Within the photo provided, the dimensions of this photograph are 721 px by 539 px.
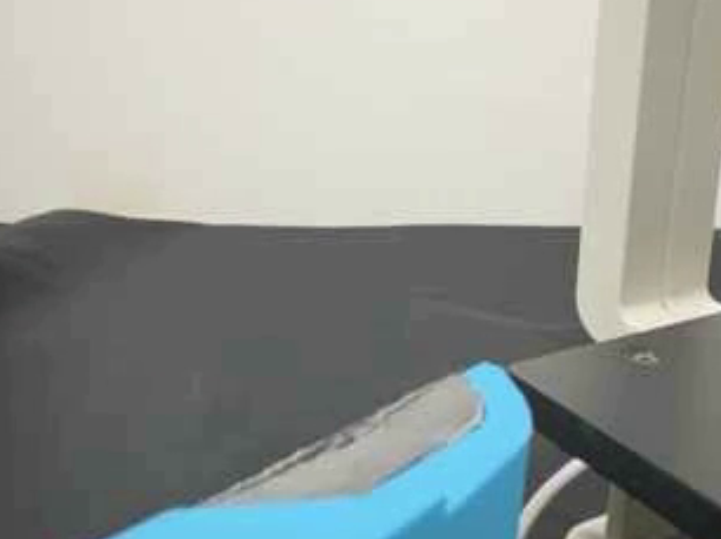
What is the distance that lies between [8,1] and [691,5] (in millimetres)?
821

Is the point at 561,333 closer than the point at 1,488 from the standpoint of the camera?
No

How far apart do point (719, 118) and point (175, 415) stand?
43.1cm

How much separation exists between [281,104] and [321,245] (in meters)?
0.15

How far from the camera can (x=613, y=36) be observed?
12.89 inches

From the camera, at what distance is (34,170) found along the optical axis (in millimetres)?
1049

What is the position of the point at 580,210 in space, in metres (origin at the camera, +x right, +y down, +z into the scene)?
(0.226, -0.061, 1.048)

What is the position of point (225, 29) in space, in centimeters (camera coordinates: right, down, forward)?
(-13.1, -23.3, 99.1)

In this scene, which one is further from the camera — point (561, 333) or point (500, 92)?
point (500, 92)

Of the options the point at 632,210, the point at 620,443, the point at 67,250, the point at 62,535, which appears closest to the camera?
the point at 620,443

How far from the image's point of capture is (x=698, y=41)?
32.4 centimetres

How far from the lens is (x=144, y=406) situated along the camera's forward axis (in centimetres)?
67.9

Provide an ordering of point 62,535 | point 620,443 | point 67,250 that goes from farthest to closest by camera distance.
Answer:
point 67,250 > point 62,535 > point 620,443

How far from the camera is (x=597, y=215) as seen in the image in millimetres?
343

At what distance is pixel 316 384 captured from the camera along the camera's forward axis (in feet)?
2.33

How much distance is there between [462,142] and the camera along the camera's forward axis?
40.31 inches

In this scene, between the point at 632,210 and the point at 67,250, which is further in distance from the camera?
the point at 67,250

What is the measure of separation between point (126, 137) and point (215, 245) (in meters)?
0.15

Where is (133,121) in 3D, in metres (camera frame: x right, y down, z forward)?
(-0.227, -0.149, 1.028)

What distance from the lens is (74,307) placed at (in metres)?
0.84

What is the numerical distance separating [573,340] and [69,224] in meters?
0.49

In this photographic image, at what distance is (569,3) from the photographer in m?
0.97

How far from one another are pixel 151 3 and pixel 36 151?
7.67 inches
